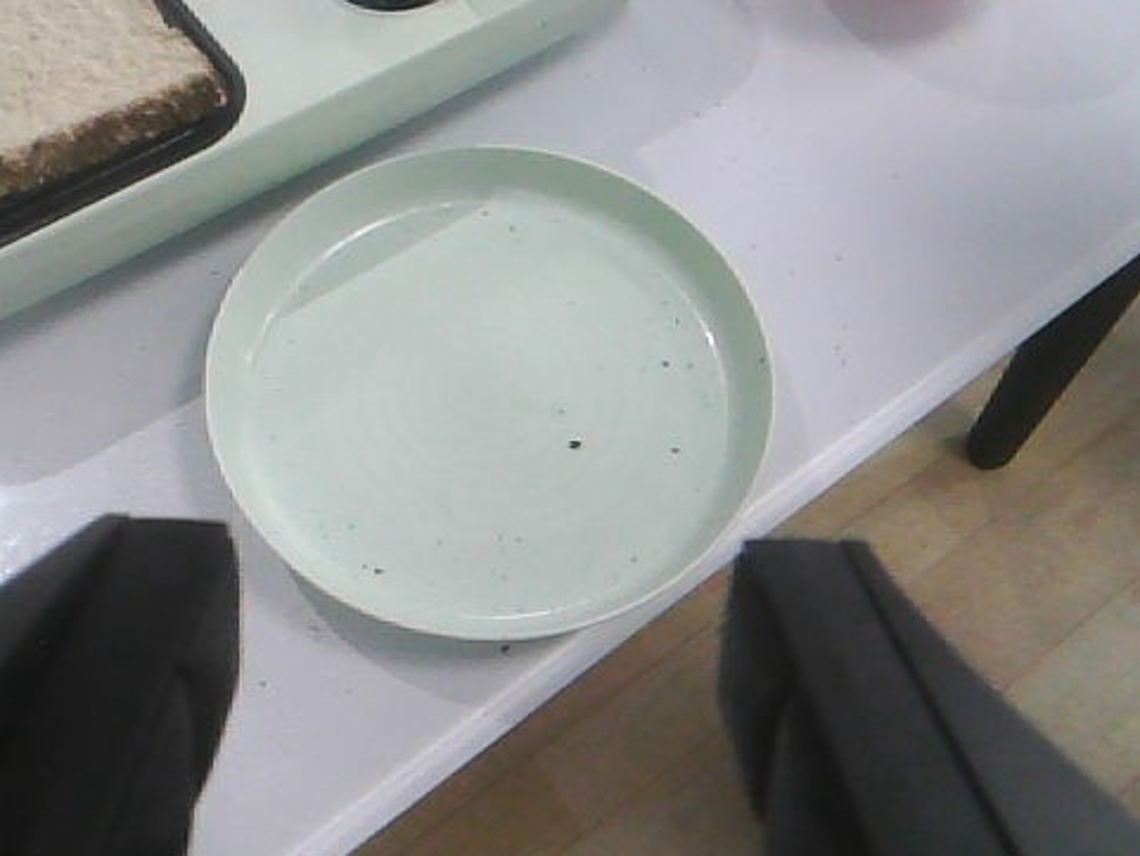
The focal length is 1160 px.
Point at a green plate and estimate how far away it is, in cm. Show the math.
Location: (487, 368)
Edge pixels: (207, 393), (771, 393)
Apparent span = 771 - 207 = 564 px
Physical span ≈ 18.3 cm
Distance = focal length · physical span / apparent span = 1160 · 18.3 / 564 = 37.6 cm
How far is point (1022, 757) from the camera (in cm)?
8.1
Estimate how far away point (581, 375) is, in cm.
39.7
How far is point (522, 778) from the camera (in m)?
1.070
